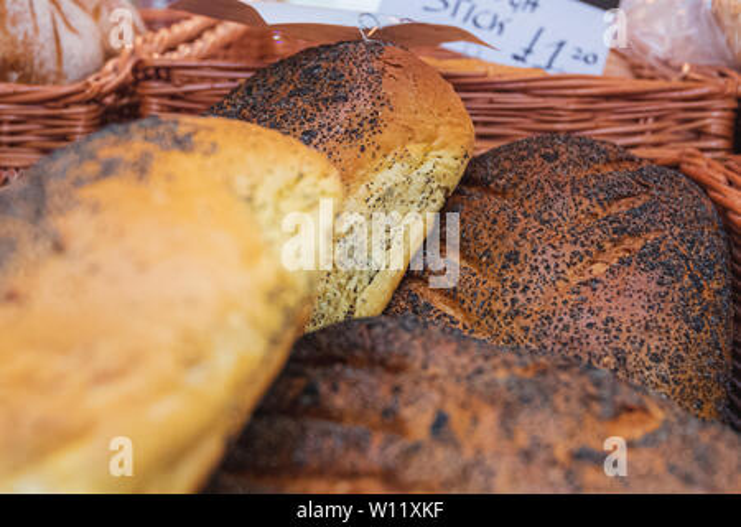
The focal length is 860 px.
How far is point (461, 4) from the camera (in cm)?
48.3
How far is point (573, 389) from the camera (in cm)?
27.7
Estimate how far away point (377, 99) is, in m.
0.376
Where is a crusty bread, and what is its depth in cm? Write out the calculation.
Pixel: (591, 267)
Edge pixels: (447, 205), (730, 326)
Size in the image = √((730 - 447)² + (326 - 205)²) = 308 px
True size ≈ 13.5 cm
Depth = focal length × true size / size in the image = 860 × 13.5 / 308 = 37.7 cm
